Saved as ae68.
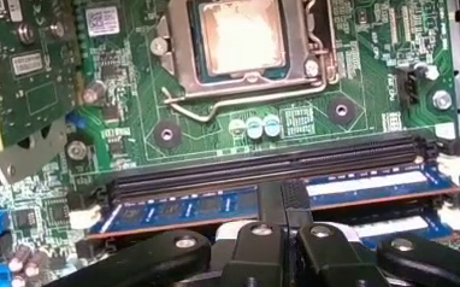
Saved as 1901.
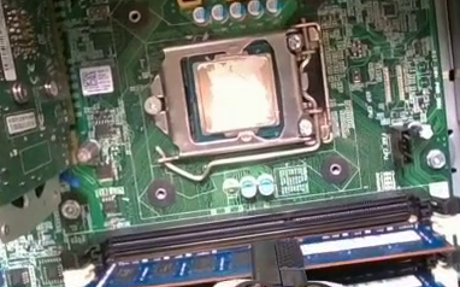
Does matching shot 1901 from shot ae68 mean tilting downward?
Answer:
no
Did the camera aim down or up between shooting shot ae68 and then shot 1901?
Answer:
up
